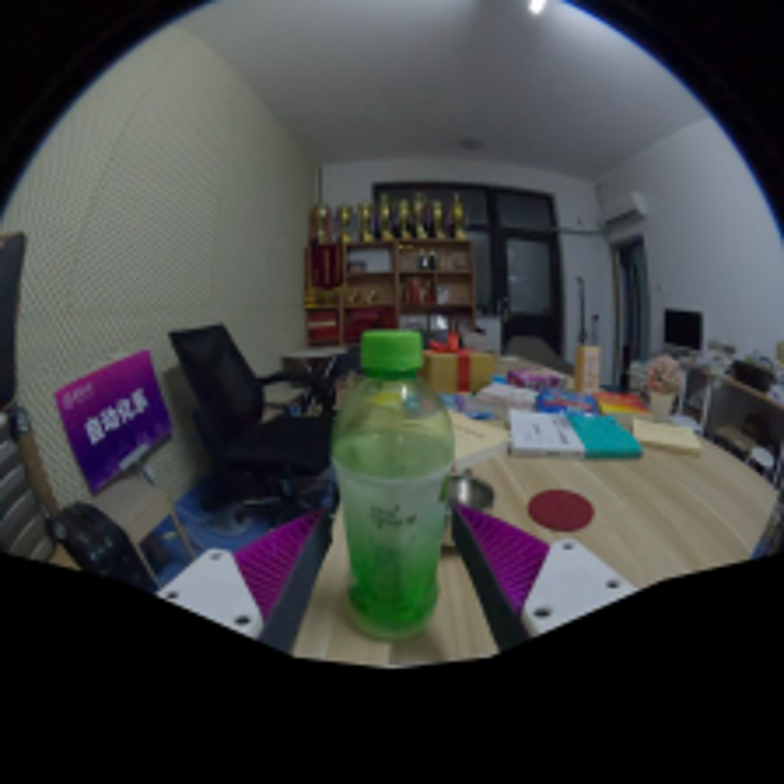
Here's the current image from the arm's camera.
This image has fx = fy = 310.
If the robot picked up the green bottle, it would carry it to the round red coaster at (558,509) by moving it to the right in the frame.
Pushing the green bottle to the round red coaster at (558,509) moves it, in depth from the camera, farther
